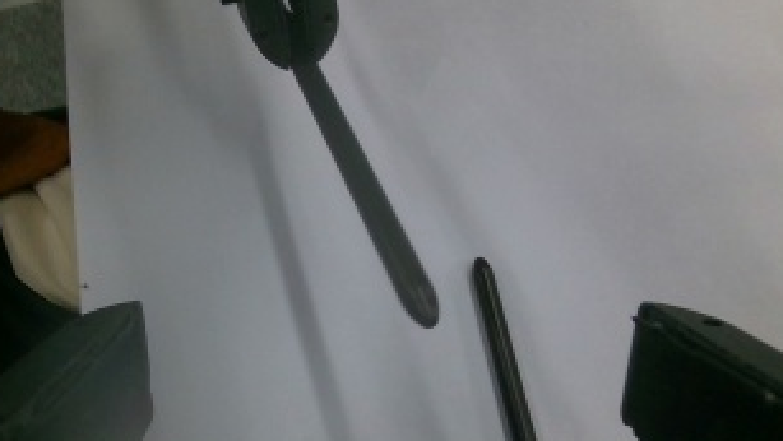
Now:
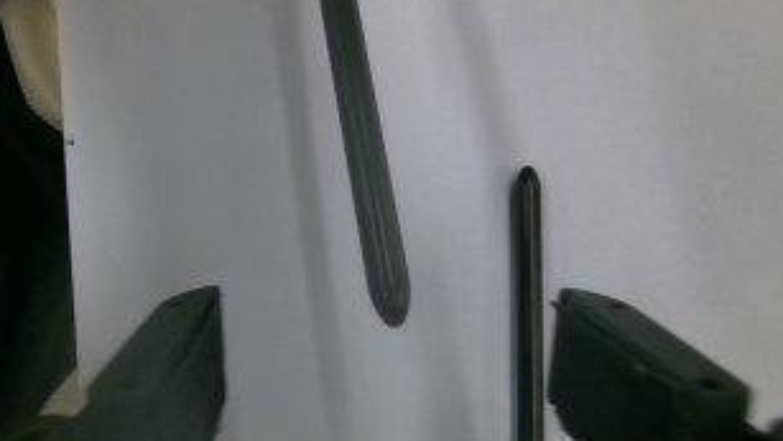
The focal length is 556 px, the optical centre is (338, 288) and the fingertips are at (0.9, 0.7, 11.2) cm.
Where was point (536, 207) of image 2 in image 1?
[495, 287]
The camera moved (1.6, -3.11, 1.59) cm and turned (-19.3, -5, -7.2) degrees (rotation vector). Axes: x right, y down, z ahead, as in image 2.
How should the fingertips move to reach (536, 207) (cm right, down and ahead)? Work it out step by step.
In image 1: (495, 287)
Lens distortion: small
Corrected for the turn = (495, 287) rotated by (19.3, 5, 7.2) degrees = (571, 115)
Shift in y = 115 − 207 = -92 px
Pixels from centre = 115 − 288 = -173 px
Depth = (focal length × move down − pixels from centre × move ahead) / shift = (556 × (-3.11) − (-173) × 1.59) / (-92) = (-1729.16 − (-275.07)) / (-92) = -1454.09 / (-92) = 15.8 cm
Right of the camera = (x − centre x) × depth / focal length = (536 − 338) × 15.8 / 556 = 5.6 cm
Down from the camera = (y − centre y) × depth / focal length = (207 − 288) × 15.8 / 556 = -2.3 cm
From the fingertips = (right, down, depth) − fingertips = (5.6, -2.3, 15.8) − (0.9, 0.7, 11.2) = (4.7, -3.0, 4.6) cm
Between the fingers? no
